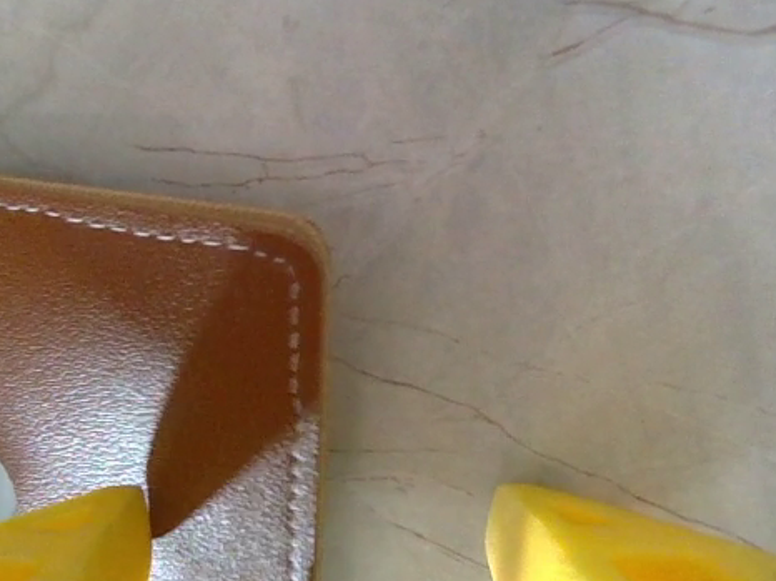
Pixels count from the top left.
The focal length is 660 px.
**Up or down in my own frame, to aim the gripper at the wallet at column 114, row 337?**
Move the gripper up.

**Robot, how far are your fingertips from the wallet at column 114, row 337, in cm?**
The gap is 3.9 centimetres.

